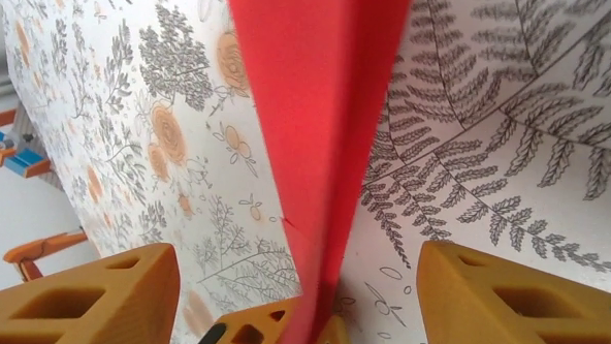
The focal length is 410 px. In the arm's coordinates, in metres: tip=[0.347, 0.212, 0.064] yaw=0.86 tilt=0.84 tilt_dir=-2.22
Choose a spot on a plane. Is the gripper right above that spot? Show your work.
Plane: at (326, 95)
Where the gripper would land: (427, 168)
Error right in the image ≈ -0.035 m
Error up in the image ≈ 0.016 m
Image right, in the arm's axes = (cos(yaw), sin(yaw)) = (cos(0.86), sin(0.86)) = (0.652, 0.758)
Image up, in the arm's axes = (-sin(yaw), cos(yaw)) = (-0.758, 0.652)
Move = error right × image right + error up × image up = -0.035 × (0.652, 0.758) + 0.016 × (-0.758, 0.652) = (-0.035, -0.016) m
Target = tip + move = (0.347, 0.212) + (-0.035, -0.016) = (0.312, 0.196) m
Length of the move = √((-0.035)² + (-0.016)²) = 0.038 m
Lined up (within 0.02 m)? 0.038 ≥ 0.02, so no
